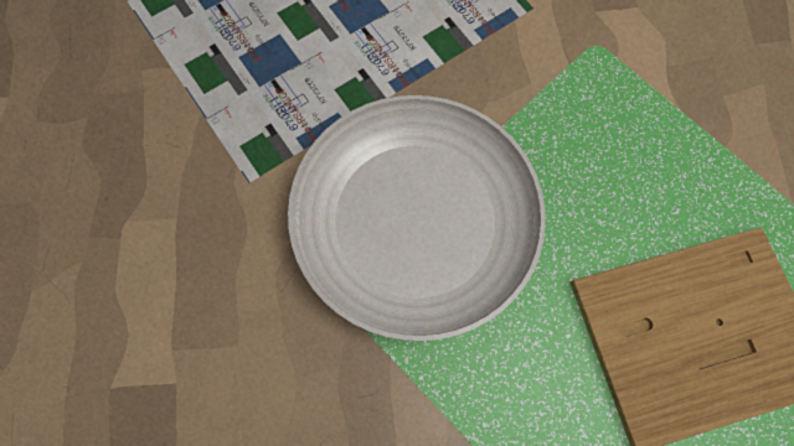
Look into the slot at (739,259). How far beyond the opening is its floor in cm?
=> 0.4
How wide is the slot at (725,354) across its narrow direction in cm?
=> 1.0
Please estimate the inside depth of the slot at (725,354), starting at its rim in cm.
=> 0.5
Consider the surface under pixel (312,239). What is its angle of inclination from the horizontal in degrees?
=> 31
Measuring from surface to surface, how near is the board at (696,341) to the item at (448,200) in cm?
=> 3.5
